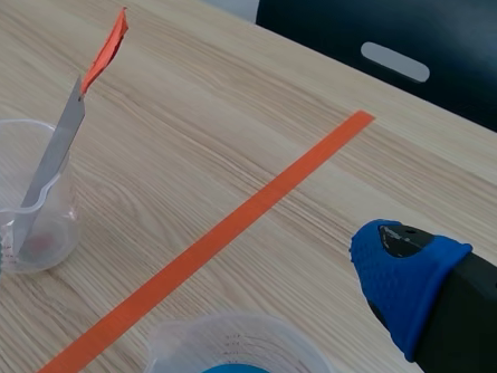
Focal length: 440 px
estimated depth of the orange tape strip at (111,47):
244 millimeters.
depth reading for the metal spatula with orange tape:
270 millimeters.
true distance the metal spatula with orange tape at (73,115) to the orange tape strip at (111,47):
51 millimeters.
